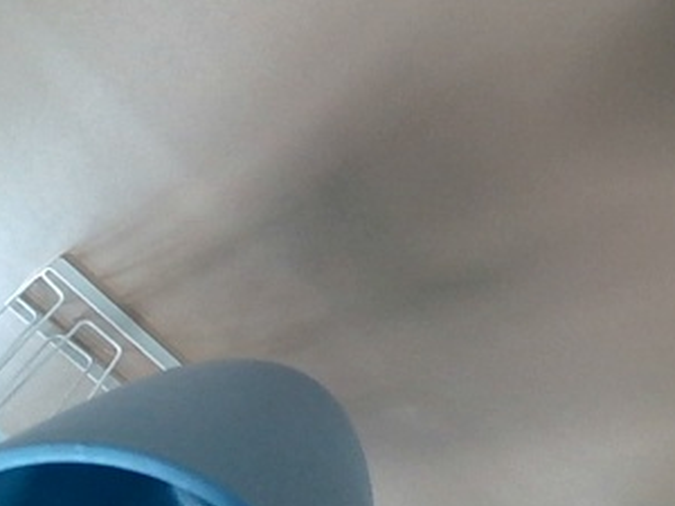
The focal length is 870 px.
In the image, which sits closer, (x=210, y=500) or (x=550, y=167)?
(x=210, y=500)

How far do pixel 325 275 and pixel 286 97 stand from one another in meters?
0.140

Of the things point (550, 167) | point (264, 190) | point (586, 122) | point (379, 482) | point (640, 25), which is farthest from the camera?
point (379, 482)

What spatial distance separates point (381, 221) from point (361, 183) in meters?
0.029

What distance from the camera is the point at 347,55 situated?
16.95 inches

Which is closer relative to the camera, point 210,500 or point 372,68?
point 210,500

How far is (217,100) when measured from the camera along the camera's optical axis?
505mm

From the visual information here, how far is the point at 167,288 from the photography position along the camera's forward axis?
69.5 centimetres

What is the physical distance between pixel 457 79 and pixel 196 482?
1.032 feet

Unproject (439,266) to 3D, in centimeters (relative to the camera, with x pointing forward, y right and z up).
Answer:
(50.7, 6.0, -0.8)

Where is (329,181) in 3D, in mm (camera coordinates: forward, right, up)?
(503, -4, 41)

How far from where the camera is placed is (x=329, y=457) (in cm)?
16.0

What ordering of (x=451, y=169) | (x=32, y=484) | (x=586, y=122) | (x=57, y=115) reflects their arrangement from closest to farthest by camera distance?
(x=32, y=484), (x=586, y=122), (x=451, y=169), (x=57, y=115)

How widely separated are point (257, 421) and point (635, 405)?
407 mm

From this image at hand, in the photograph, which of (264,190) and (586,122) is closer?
(586,122)

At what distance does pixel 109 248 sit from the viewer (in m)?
0.696

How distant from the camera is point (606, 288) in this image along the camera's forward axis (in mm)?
450

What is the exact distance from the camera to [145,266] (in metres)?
0.688

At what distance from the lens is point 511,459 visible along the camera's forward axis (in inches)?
24.38

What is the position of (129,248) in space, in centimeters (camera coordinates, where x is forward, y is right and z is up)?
(67.9, -15.6, 0.3)

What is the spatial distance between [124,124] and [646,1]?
34.7 centimetres

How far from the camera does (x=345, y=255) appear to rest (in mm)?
545

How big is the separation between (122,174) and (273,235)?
11.8 cm
